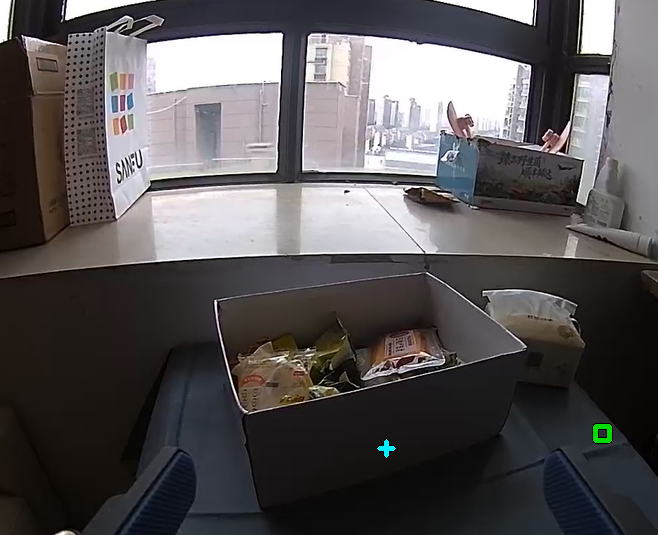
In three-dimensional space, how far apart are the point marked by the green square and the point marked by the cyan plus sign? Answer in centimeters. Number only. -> 29.9
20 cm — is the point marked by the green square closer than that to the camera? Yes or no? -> No
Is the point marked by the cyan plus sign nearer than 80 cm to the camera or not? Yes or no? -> Yes
